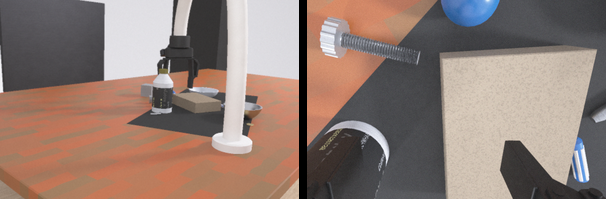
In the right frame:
(1) How far ahead along the tool axis is the screwdriver from the TCP?
Solution: approximately 5.5 centimeters
(2) The gripper should point straight at the bolt. How far must it move in each in-plane direction?
Solution: 6.7 centimeters left / 6.7 centimeters up
(3) Quick sanity check: is the box closer than 8.6 centimeters to the end effector tips?
Solution: yes
(4) What is the remaining forward travel for the fingers to reach the bolt?
Solution: approximately 4.5 centimeters
(5) how far left-right is the screwdriver relative to the hand
Solution: 14.4 centimeters right
